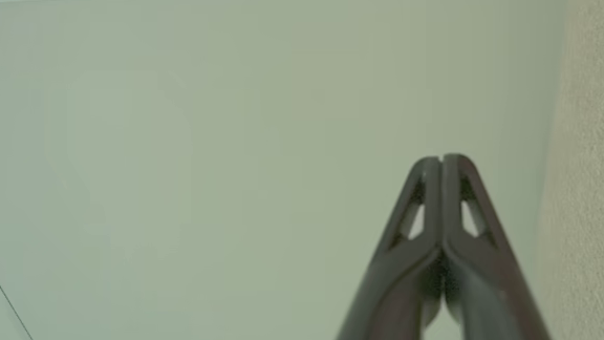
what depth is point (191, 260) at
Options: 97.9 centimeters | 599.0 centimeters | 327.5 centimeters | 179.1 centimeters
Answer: 97.9 centimeters
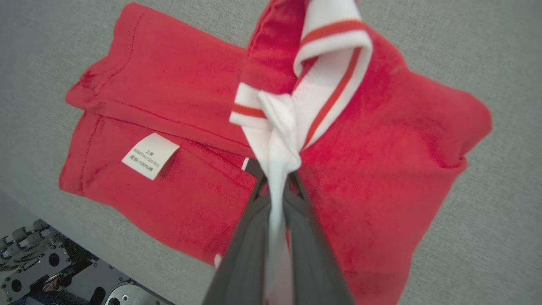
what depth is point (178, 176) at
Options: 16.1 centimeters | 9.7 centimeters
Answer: 16.1 centimeters
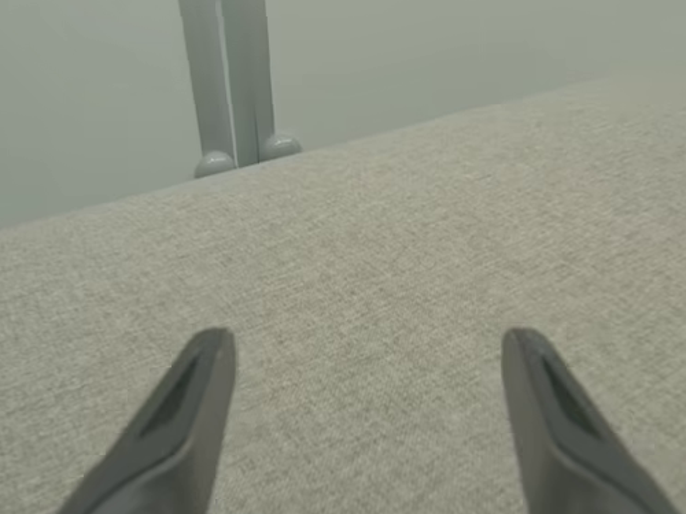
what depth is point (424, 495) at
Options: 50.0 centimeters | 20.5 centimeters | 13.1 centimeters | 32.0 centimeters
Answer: 13.1 centimeters
